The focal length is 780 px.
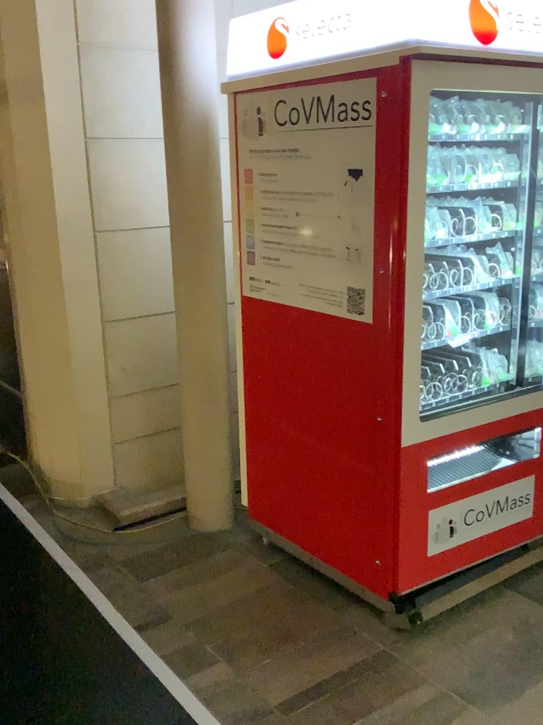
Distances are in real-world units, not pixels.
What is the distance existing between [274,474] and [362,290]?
93 cm

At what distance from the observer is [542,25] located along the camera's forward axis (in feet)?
8.32

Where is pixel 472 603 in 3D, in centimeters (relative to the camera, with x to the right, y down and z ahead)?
(72, 86, 278)

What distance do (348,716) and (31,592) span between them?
118 centimetres

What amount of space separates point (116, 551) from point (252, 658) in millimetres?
932

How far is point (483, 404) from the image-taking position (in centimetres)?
275

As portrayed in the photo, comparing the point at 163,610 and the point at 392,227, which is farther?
the point at 163,610

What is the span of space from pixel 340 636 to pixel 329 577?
1.11ft

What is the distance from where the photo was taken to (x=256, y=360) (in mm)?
3056

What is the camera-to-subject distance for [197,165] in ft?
9.72

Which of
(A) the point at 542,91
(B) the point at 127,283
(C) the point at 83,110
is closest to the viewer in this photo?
(A) the point at 542,91

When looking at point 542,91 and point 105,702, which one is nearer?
point 105,702

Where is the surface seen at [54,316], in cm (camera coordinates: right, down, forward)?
(-96, -20, 345)

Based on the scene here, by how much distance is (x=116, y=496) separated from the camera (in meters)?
3.70

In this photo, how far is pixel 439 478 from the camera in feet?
9.07

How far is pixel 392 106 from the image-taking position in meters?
2.24

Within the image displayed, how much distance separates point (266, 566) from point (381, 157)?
1.68 meters

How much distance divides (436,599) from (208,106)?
6.48ft

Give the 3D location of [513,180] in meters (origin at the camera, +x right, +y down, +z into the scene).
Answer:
(1.16, -0.88, 3.73)

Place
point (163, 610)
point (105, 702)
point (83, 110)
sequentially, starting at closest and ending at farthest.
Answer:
point (105, 702)
point (163, 610)
point (83, 110)

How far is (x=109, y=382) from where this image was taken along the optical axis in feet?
12.0

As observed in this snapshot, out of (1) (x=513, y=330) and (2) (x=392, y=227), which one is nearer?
(2) (x=392, y=227)

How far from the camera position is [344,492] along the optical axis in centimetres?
276
